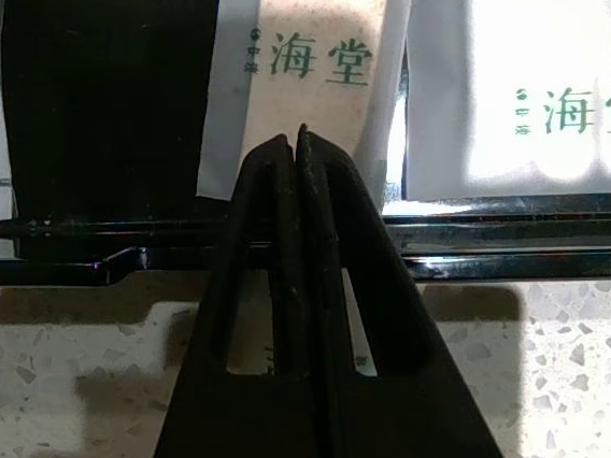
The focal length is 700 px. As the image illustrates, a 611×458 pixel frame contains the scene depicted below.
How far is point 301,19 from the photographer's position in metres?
0.14

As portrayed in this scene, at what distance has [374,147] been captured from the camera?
146 mm

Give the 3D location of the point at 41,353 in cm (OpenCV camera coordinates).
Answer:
(-6.3, 2.9, 16.3)

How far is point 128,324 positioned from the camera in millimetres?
161

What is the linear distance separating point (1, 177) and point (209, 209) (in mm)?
48

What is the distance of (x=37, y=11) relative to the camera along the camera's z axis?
0.488 feet

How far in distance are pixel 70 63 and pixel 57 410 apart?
0.08 meters

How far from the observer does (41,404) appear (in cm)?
16.4

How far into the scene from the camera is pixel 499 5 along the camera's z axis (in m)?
0.14

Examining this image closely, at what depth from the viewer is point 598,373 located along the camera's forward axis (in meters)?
0.16

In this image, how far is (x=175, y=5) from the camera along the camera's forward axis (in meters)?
0.15

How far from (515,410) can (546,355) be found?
0.045 feet

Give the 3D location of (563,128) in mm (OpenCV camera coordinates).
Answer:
(50, -20, 142)

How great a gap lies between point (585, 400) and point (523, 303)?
25 millimetres

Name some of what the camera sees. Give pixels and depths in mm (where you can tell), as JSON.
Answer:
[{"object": "white vanity kit sachet", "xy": [586, 13], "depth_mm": 139}, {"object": "clear-wrapped comb packet", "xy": [308, 2]}]
